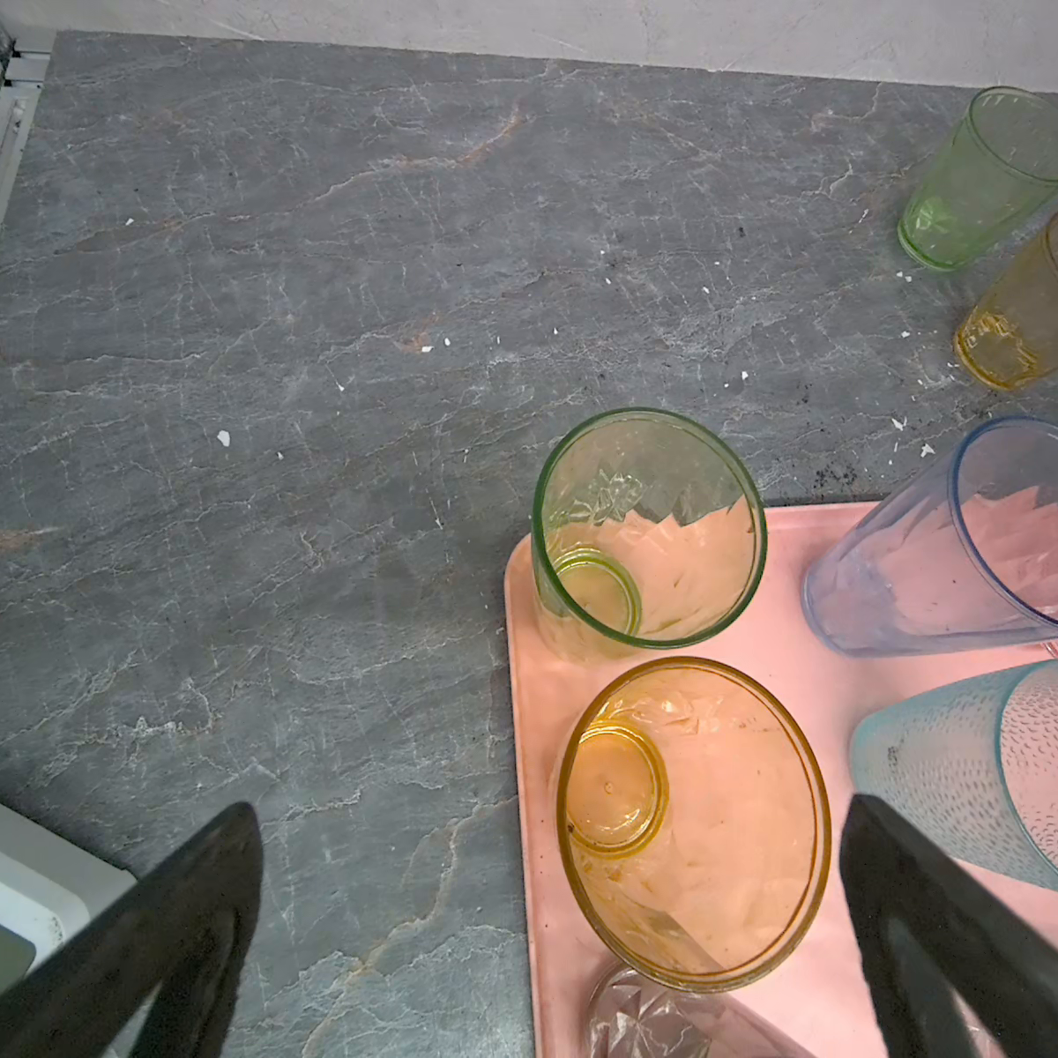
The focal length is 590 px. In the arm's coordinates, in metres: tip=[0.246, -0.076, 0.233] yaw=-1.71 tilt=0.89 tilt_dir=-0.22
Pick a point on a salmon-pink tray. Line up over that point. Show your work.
Salmon-pink tray: pixel (812, 997)
Spot straight below the gripper: (504, 804)
Error right in the picture ≈ 0.150 m
Error up in the picture ≈ -0.080 m
Picture right, in the arm's axes = (cos(yaw), sin(yaw)) = (cos(-1.71), sin(-1.71)) = (-0.139, -0.990)
Picture up, in the arm's axes = (-sin(yaw), cos(yaw)) = (0.990, -0.139)
Move = error right × picture right + error up × picture up = 0.150 × (-0.139, -0.990) + (-0.080) × (0.990, -0.139) = (-0.100, -0.137) m
Goal = tip + move = (0.246, -0.076) + (-0.100, -0.137) = (0.146, -0.213) m
Distance to move = √((-0.100)² + (-0.137)²) = 0.170 m
Lined up to begin with (within 0.02 m)? 0.170 ≥ 0.02, so no
